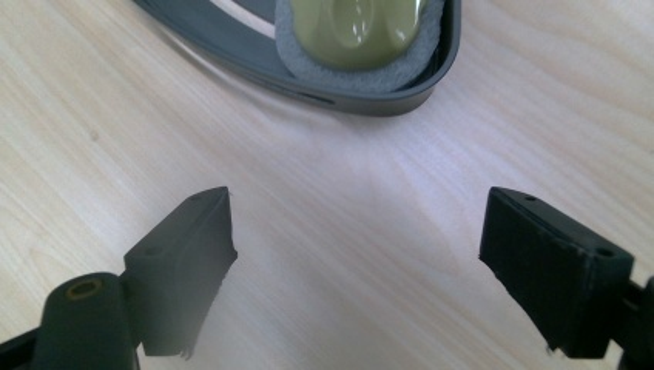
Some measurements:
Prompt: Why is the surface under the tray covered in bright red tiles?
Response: It isn't red tile; the surface is pale with a wood grain.

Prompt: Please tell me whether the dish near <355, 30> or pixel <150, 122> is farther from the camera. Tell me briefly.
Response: Pixel <150, 122>, it's more distant.

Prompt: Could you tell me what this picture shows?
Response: Two dark gripper fingers reach over a pale wood-grain surface, with a dark grey tray at the top holding a glossy olive-green object on a grey, spongy-looking base.

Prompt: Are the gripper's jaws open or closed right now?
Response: Open, spread apart

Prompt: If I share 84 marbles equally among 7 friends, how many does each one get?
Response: Each friend gets 12 marbles.

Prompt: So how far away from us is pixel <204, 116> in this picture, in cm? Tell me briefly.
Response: It's about 19.1 centimeters away.

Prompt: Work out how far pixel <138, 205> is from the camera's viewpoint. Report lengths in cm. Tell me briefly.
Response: I'd say 19.6 centimeters.

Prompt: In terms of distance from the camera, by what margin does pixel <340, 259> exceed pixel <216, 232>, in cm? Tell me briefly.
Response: Roughly 9.7 centimeters farther from the camera.

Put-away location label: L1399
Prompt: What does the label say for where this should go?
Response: L1399

